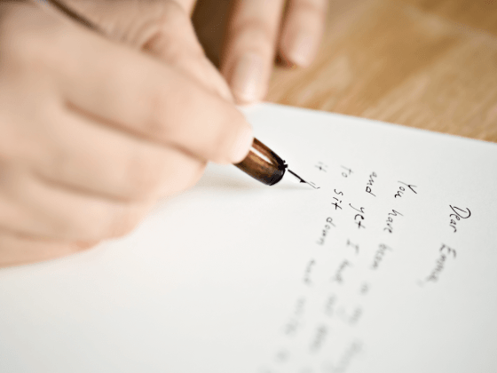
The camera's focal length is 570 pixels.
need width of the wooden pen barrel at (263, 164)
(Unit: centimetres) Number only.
1.0
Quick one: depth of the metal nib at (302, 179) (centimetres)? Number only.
19.0
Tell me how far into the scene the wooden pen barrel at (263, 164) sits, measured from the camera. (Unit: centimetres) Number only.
17.6
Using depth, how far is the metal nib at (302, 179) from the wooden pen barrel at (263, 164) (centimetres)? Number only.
2.0
